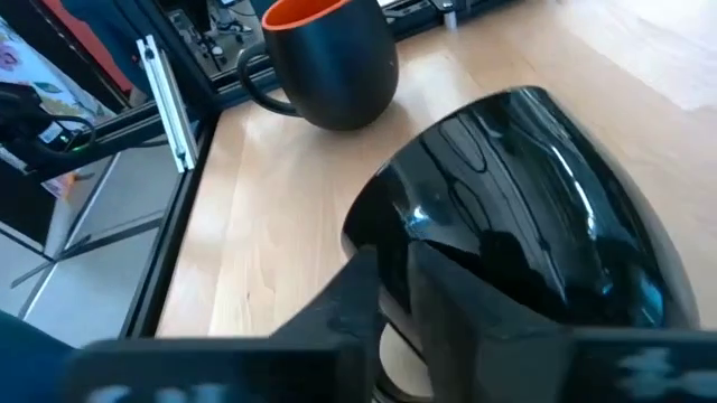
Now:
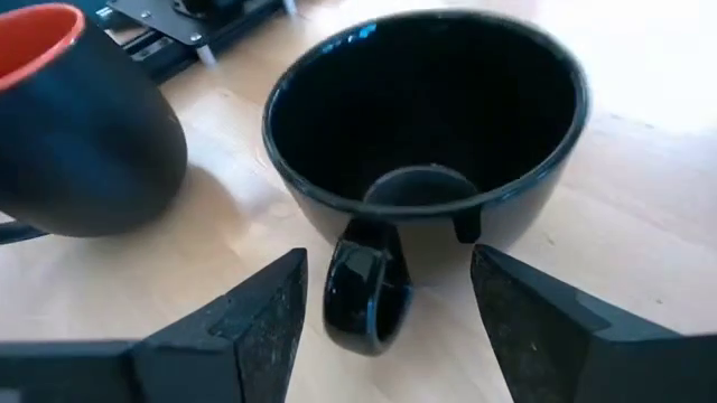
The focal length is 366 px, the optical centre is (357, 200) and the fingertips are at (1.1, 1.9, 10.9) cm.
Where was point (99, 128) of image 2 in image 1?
[342, 58]
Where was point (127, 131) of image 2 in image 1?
[358, 64]
